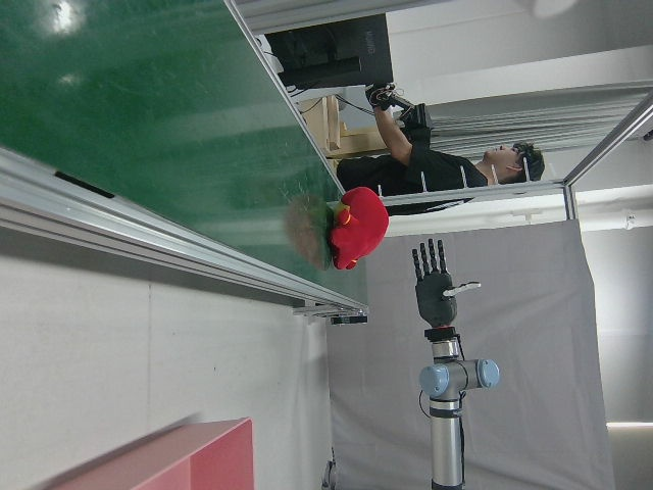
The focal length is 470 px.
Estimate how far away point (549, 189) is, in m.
1.711
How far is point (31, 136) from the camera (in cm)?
21.3
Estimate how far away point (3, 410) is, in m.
0.413
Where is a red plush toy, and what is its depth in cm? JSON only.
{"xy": [345, 239], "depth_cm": 94.1}
